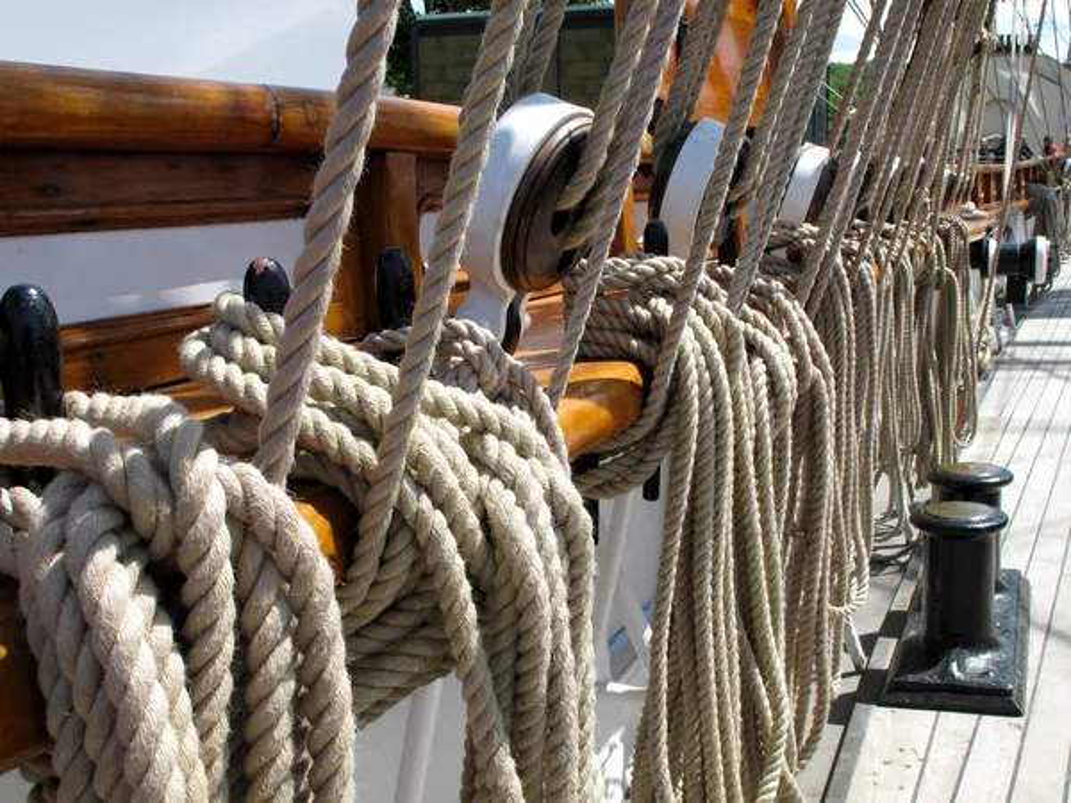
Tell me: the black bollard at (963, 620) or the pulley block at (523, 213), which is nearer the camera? the pulley block
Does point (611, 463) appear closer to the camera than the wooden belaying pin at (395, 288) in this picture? nope
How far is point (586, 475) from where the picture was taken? around 2.37 metres
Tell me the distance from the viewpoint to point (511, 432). around 1.79 metres
